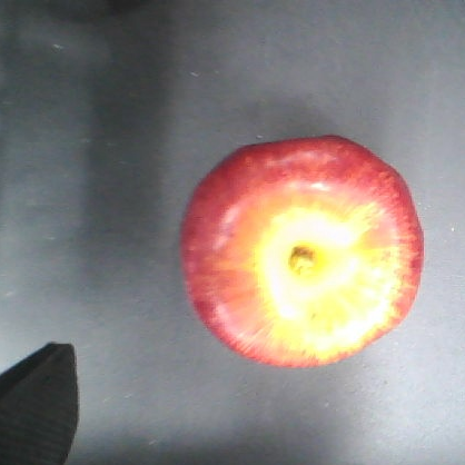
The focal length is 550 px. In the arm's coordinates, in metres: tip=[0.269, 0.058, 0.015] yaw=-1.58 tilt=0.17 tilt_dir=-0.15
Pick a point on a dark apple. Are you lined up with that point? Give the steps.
Dark apple: at (303, 238)
Spot straight below the gripper: (280, 326)
Error right in the image: about 0.006 m
Error up in the image: about 0.025 m
Image right, in the arm's axes = (cos(yaw), sin(yaw)) = (cos(-1.58), sin(-1.58)) = (-0.009, -1.000)
Image up, in the arm's axes = (-sin(yaw), cos(yaw)) = (1.000, -0.009)
Move = error right * image right + error up * image up = 0.006 * (-0.009, -1.000) + 0.025 * (1.000, -0.009) = (0.025, -0.006) m
Goal = tip + move = (0.269, 0.058) + (0.025, -0.006) = (0.294, 0.052) m
Length of the move = sqrt(0.025^2 + (-0.006)^2) = 0.026 m
Lined up (within 0.02 m)? 0.026 >= 0.02, so no
